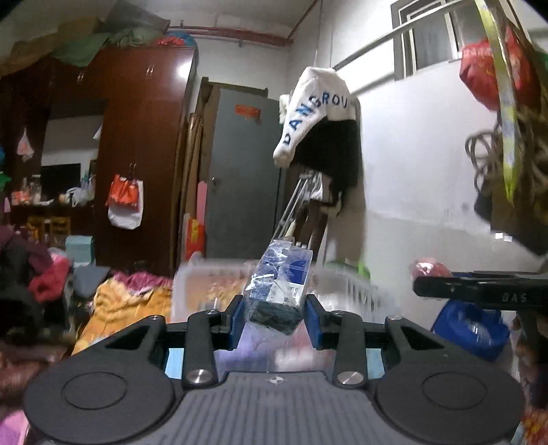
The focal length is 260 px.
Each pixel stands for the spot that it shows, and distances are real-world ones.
Kindly provide the distance between the spot at pixel x=415, y=230 and the spot at pixel x=227, y=46.

about 3.00 metres

How far back from the lens is the spot at pixel x=96, y=177?

about 1.91 metres

Guess how far the spot at pixel x=227, y=46 is from the lens.

about 2.40 metres

Is the camera more than 0.6 metres away from the spot at pixel x=159, y=300? Return a boolean.

true

Straight-line distance, the spot at pixel x=117, y=183 to the spot at pixel x=356, y=183?

about 1.98 metres

Depth ordering question: the spot at pixel x=117, y=183 in front of the spot at pixel x=199, y=88 relative to the camera? Return a boolean.

true

is the spot at pixel x=415, y=230 further away than 2 metres from cam
Return a boolean.

false

Distance from the spot at pixel x=159, y=300 to the spot at pixel x=96, y=177?

about 1.72 metres

